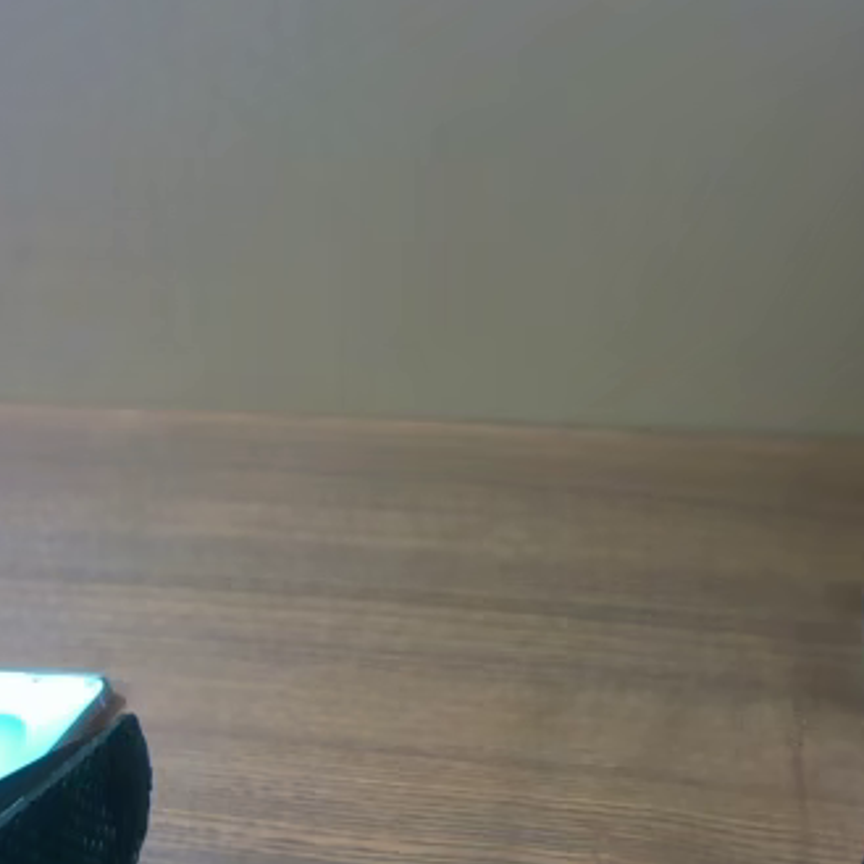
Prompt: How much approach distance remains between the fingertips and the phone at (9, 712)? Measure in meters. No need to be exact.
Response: The phone at (9, 712): 0.20 m.

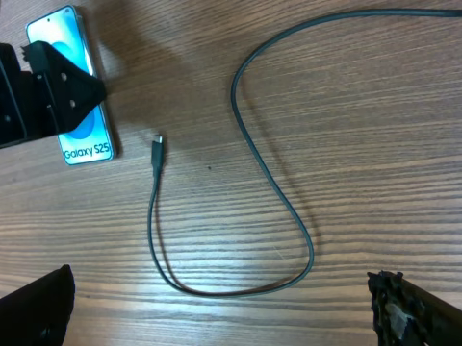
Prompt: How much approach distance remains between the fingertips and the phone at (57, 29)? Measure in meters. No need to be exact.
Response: The phone at (57, 29): 0.25 m.

